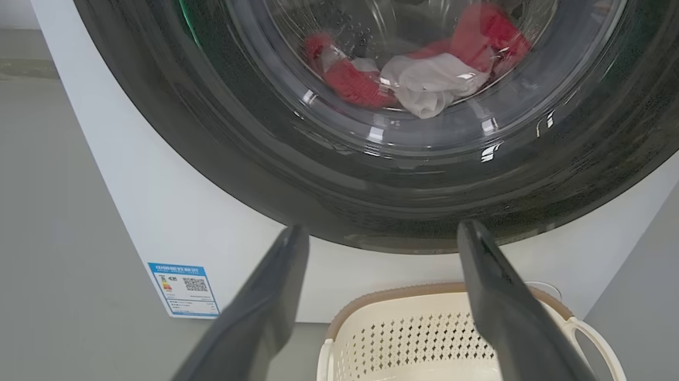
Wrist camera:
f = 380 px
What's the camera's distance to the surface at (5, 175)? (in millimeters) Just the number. 812
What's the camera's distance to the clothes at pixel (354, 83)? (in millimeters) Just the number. 398
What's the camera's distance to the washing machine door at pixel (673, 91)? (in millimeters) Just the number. 242
